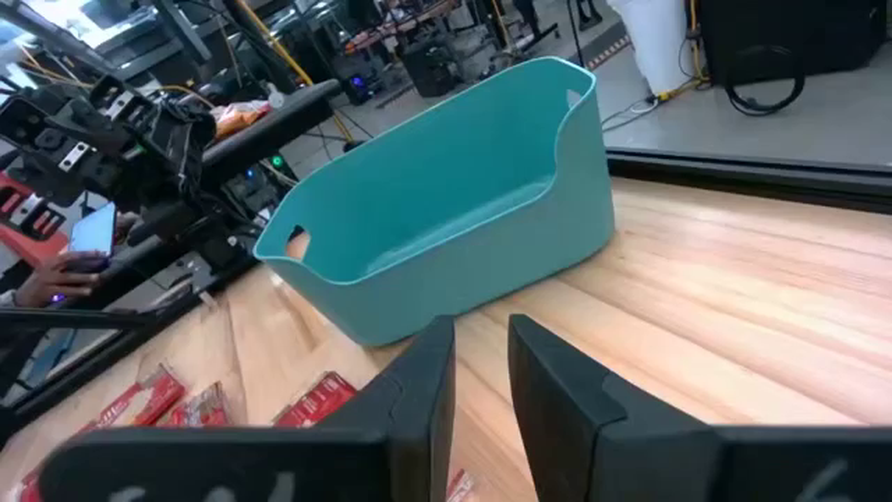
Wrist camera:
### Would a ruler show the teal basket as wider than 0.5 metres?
No

